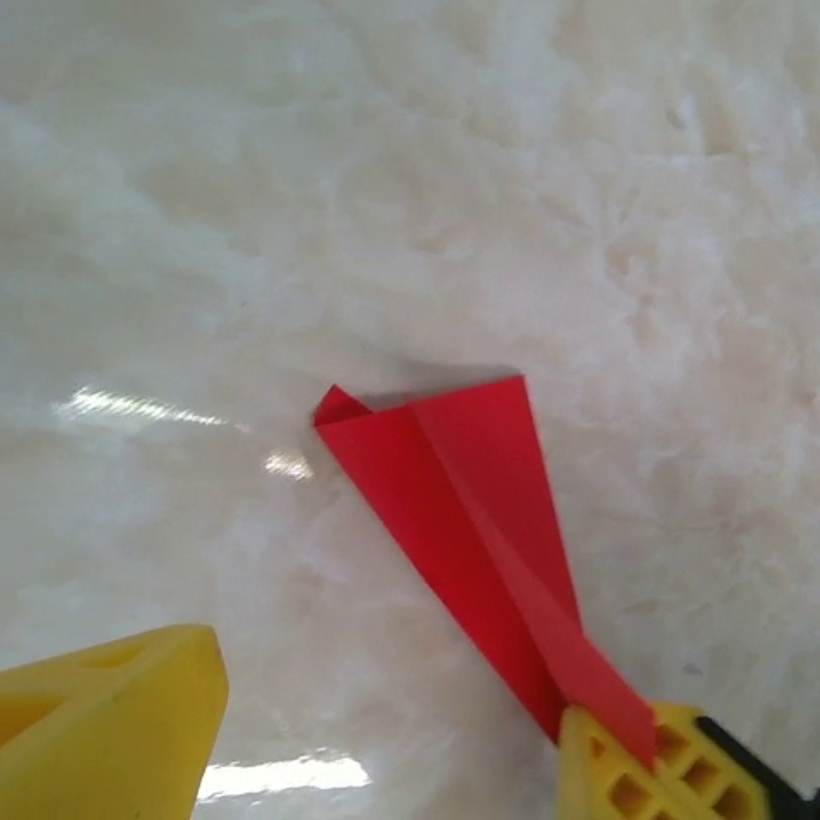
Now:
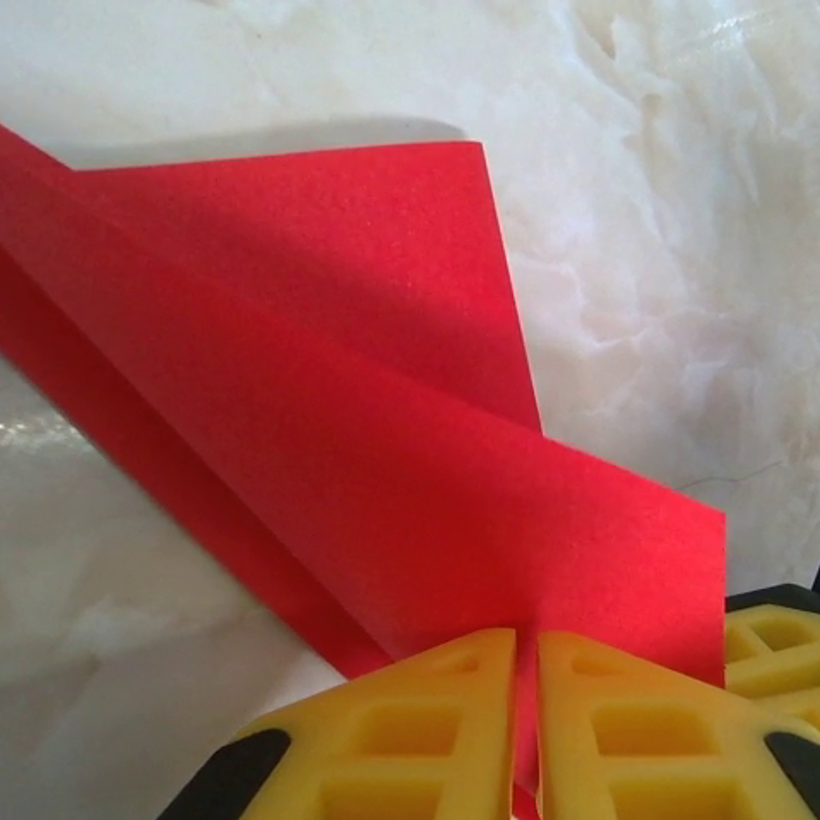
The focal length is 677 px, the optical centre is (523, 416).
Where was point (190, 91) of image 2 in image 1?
[421, 286]
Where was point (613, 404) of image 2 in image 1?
[589, 458]
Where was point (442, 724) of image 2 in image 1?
on the gripper
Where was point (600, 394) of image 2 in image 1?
[581, 450]
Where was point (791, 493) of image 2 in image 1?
[716, 554]
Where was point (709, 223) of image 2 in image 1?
[677, 369]
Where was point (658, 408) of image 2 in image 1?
[618, 468]
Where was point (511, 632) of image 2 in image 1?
moved
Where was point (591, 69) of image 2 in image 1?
[610, 281]
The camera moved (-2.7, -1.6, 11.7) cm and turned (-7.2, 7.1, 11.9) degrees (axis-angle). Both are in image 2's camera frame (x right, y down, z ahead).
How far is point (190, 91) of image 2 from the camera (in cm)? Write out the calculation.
Match in image 1: (421, 286)
Lens distortion: small
Corrected for the turn = (421, 286) rotated by (7.2, -7.1, -11.9) degrees = (293, 225)
Disparity in y = 225 - 91 = 134 px
Pixels from centre = 225 - 416 = -191 px
Depth = (focal length * move down - pixels from centre * move ahead) / disparity = (677 * (-1.6) - (-191) * 11.7) / 134 = (-1083.2 - (-2234.7)) / 134 = 1151.5 / 134 = 8.6 cm
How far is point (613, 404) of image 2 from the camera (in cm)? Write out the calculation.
Match in image 1: (589, 458)
Lens distortion: small
Corrected for the turn = (589, 458) rotated by (7.2, -7.1, -11.9) degrees = (504, 368)
Disparity in x = 504 - 613 = -109 px
Pixels from centre = 504 - 523 = -19 px
Depth = (focal length * move right - pixels from centre * move ahead) / disparity = (677 * (-2.7) - (-19) * 11.7) / (-109) = (-1827.9 - (-222.3)) / (-109) = -1605.6 / (-109) = 14.7 cm
